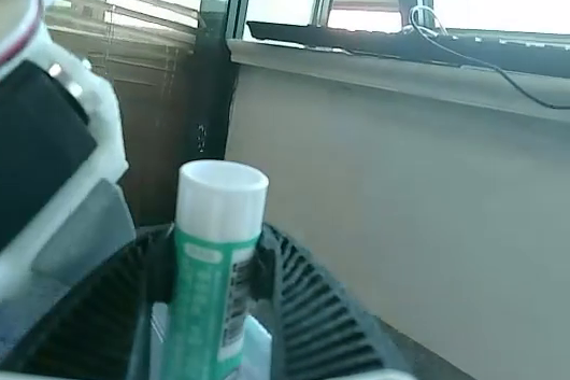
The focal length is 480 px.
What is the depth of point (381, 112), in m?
0.51
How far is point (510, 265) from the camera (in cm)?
41.8
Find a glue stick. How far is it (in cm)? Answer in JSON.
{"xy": [222, 194], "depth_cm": 10.9}
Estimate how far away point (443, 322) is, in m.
0.47
